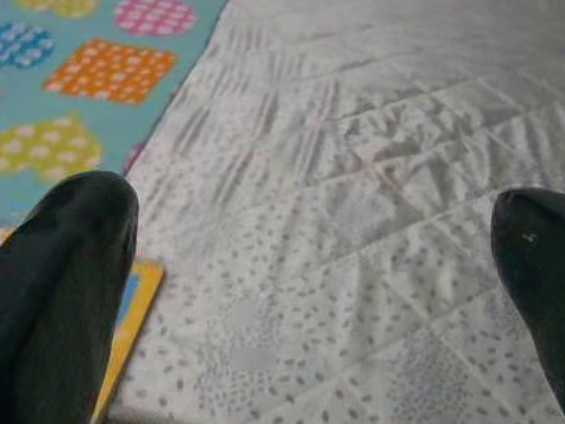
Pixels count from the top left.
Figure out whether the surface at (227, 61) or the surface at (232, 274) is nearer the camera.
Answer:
The surface at (232, 274)
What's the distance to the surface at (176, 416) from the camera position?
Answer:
421mm
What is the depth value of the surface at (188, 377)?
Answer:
443mm
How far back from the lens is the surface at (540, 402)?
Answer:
460mm
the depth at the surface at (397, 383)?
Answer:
459mm
